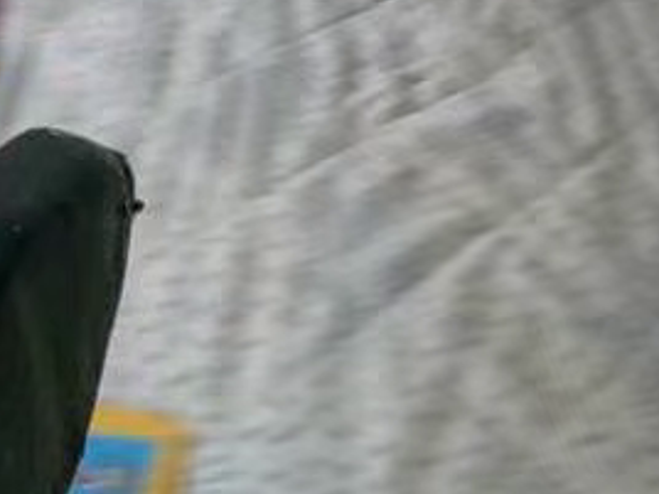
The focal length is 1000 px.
Estimate how far from the lens the surface at (284, 492) is. Measure in inches. Digits only. Answer: 16.7
Checking: how far is the surface at (544, 99) from the surface at (284, 492) in inches? Digits only. Answer: 12.0
Depth reading at the surface at (97, 111) in inches? Digits only. Answer: 21.8
How far does the camera sit from the surface at (544, 99) in inches? Digits only. Answer: 24.0
How far does the camera sit from the surface at (470, 84) in inches? Digits only. Answer: 24.0
From the camera, how far is the surface at (588, 217) in inches? Digits only. Answer: 21.4
